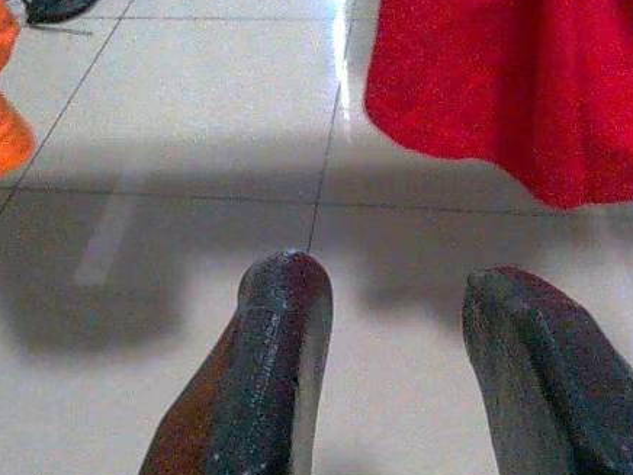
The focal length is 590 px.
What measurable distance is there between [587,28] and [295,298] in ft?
0.792

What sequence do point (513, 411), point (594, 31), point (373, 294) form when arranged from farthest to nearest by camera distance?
point (373, 294)
point (594, 31)
point (513, 411)

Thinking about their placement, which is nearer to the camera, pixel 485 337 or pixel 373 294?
pixel 485 337

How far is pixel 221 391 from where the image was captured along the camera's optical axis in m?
0.064

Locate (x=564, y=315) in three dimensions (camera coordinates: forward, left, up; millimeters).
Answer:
(75, -32, -10)

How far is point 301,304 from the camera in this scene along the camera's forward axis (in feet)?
0.263

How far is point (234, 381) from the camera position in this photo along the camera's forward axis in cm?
6.5

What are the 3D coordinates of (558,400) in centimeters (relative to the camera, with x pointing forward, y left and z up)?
(6.4, -2.7, -1.8)

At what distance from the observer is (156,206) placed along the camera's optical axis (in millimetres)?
995

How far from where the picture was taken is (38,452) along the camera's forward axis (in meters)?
0.754

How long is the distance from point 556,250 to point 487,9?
67.1 centimetres

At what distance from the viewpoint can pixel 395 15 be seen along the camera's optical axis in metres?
0.284

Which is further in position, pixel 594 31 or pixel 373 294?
pixel 373 294

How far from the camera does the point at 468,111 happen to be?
322 mm

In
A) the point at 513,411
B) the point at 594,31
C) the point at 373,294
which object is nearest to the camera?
the point at 513,411

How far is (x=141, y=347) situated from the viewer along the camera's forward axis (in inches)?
32.96

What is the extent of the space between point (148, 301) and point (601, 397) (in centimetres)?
87.0

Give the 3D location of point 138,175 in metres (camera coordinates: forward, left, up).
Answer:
(1.047, 0.309, 0.108)

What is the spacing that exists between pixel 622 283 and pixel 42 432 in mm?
810

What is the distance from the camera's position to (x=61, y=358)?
83.9 cm

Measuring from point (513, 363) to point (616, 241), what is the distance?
0.895 m

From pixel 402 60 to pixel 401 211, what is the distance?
0.644m

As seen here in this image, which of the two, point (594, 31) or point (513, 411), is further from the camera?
point (594, 31)
